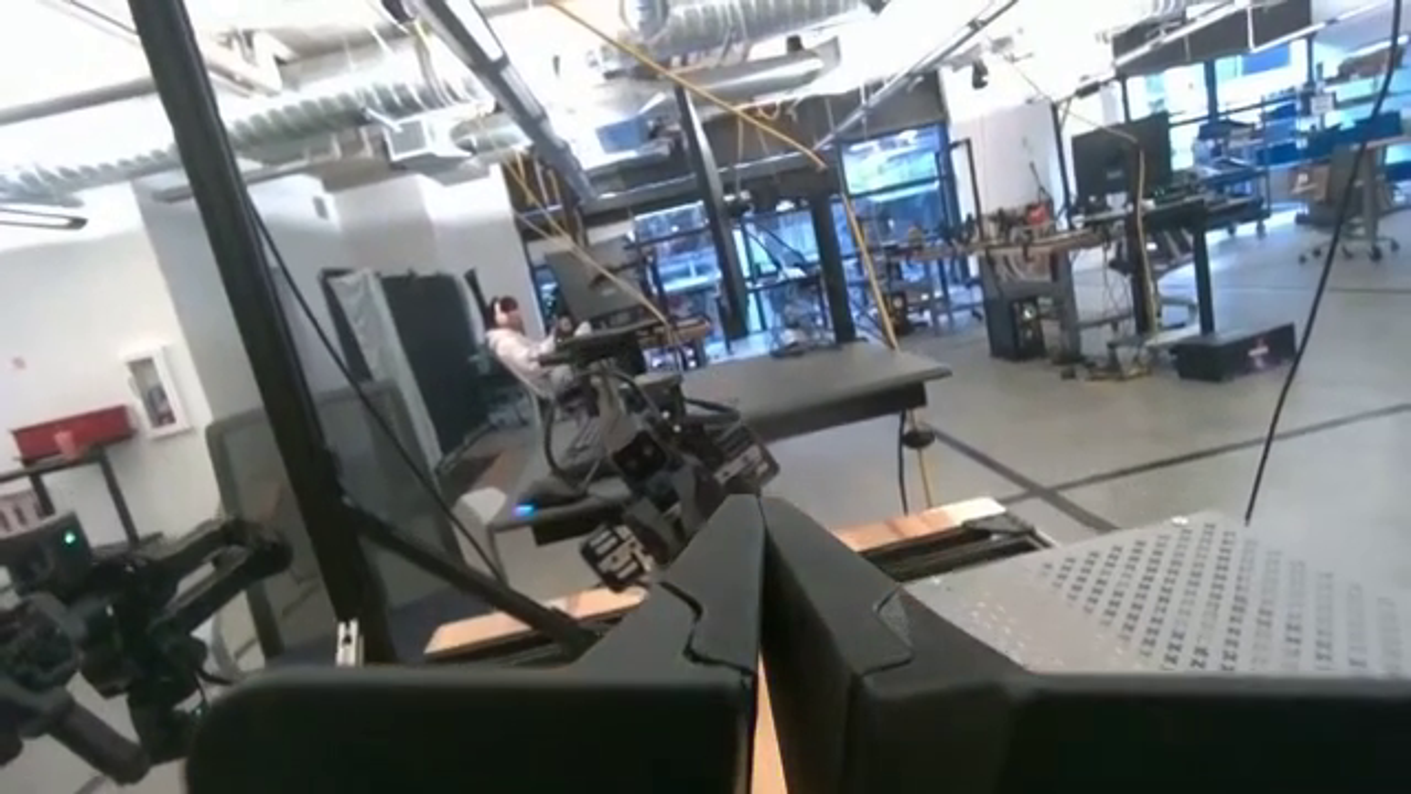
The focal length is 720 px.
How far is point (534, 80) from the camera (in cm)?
455.5
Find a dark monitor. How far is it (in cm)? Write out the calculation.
Location: (1105, 151)
Endpoints: (1116, 123), (1129, 193)
Span in pixels = √((1129 − 1116)² + (193 − 123)²) = 71 px
True span ≈ 40.8 cm
Distance = focal length × true span ÷ span in pixels = 720 × 40.8 ÷ 71 = 413.7 cm
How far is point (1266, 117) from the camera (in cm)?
465.3
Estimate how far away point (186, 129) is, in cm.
66.3
